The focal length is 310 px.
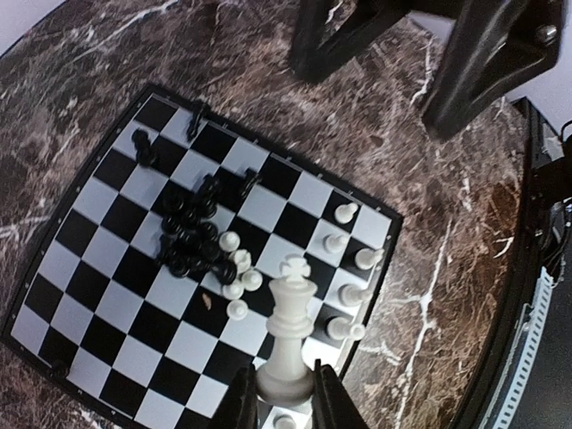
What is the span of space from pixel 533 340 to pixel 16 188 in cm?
64.9

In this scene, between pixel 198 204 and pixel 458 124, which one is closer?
pixel 458 124

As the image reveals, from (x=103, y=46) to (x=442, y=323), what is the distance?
1.614 ft

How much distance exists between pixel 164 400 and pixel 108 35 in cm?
38.9

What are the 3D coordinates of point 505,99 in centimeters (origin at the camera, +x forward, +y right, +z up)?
(41.9, 40.7, 20.8)

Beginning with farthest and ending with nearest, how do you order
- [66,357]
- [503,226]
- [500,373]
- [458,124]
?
[503,226] → [500,373] → [66,357] → [458,124]

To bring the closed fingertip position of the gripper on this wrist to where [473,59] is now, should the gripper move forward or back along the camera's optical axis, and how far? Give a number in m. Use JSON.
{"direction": "back", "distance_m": 0.030}

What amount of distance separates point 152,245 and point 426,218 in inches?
10.75

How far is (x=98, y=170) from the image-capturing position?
9.11 inches

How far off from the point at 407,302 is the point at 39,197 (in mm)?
371

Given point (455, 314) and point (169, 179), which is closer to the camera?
point (169, 179)

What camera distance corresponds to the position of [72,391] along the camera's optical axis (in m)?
0.18

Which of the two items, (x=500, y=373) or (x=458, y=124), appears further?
(x=500, y=373)

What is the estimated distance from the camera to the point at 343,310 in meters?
0.25

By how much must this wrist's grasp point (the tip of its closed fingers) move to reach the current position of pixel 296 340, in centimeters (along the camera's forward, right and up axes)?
(-0.8, 0.3, 1.8)

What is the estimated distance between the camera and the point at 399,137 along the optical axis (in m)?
0.33

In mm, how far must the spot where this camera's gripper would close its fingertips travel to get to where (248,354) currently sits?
141

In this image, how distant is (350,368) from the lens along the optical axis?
25.0 centimetres

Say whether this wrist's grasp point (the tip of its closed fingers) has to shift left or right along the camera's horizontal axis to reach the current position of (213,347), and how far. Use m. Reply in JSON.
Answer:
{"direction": "left", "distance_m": 0.052}

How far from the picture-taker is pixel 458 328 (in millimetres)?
283

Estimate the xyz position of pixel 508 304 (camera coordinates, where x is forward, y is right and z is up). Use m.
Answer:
(0.307, 0.295, -0.114)

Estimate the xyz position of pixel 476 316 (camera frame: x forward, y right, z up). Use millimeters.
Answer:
(292, 230, -117)

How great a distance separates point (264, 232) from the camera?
0.816ft

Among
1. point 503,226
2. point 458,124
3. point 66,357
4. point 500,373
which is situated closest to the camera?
point 458,124

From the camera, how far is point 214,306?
0.23m

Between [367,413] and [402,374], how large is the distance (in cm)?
5.1

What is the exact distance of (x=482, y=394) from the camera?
0.881 ft
